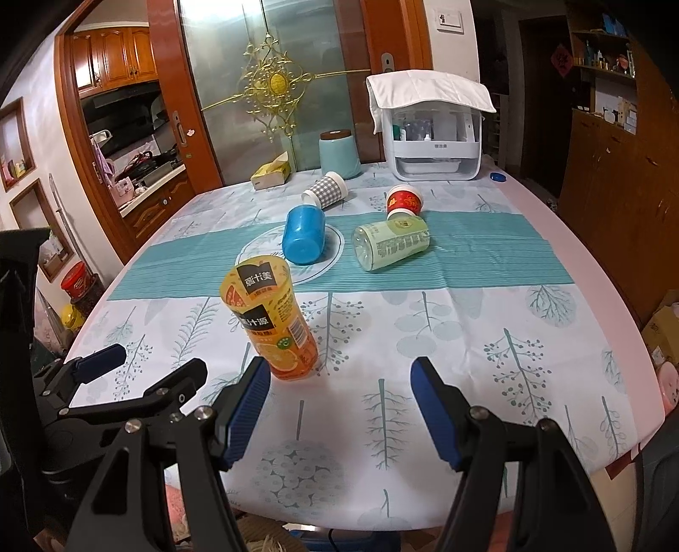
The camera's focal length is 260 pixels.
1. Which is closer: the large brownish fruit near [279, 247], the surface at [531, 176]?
not in frame
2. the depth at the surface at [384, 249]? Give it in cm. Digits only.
34.5
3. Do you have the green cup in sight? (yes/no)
yes
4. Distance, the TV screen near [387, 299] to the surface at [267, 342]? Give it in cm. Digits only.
not found
